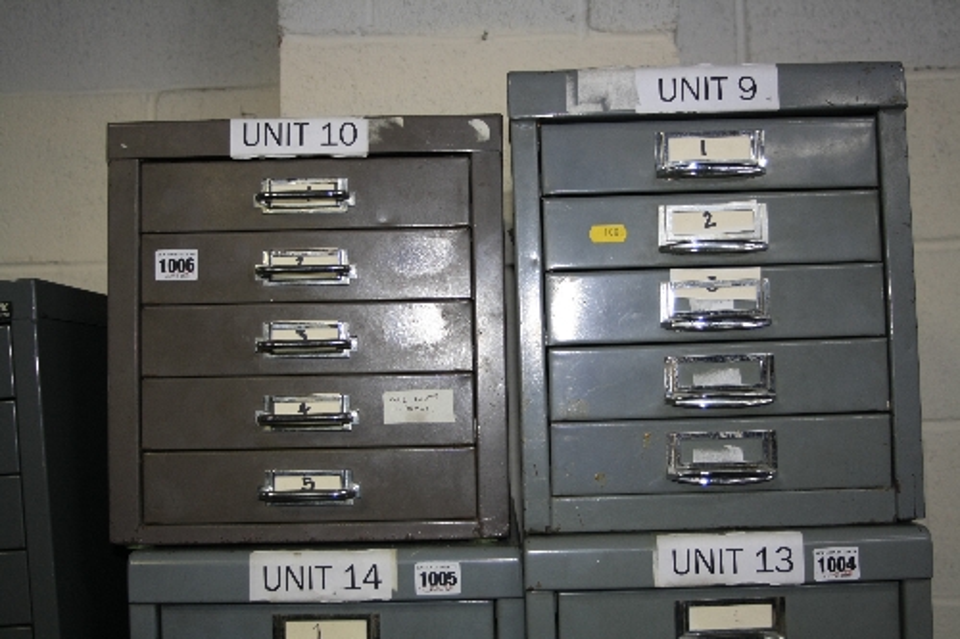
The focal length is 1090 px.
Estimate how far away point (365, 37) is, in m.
1.05
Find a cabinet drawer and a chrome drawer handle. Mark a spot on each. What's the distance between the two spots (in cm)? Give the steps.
Cabinet drawer: at (367, 471), depth: about 78.7 cm
Chrome drawer handle: at (719, 380), depth: about 77.5 cm
Gap across the image: about 26.0 cm
Depth gap = 78.7 - 77.5 = 1.2 cm
Total distance = sqrt(gap across the image^2 + depth gap^2) = sqrt(26.0^2 + 1.2^2) = 26.0 cm
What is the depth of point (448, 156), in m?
0.79
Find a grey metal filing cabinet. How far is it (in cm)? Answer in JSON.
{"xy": [717, 298], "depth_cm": 77.1}
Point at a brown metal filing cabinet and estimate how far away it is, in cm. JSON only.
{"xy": [308, 331], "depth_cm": 78.4}
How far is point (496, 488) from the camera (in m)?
0.79
